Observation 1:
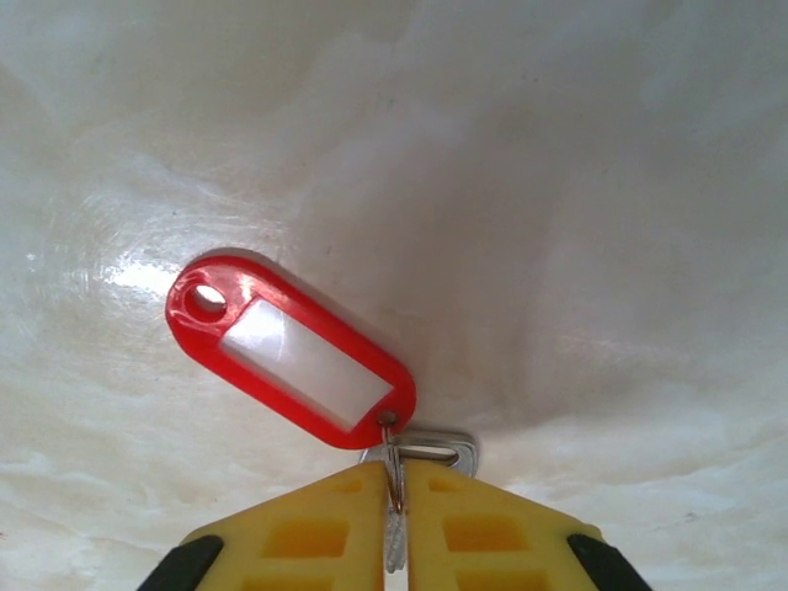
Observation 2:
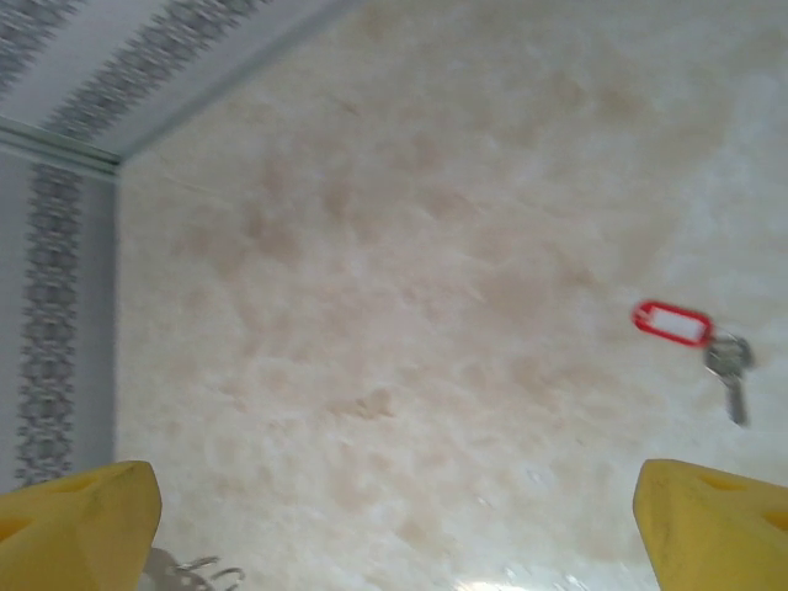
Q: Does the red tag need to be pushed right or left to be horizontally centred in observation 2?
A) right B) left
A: B) left
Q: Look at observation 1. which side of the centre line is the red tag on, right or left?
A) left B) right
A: A) left
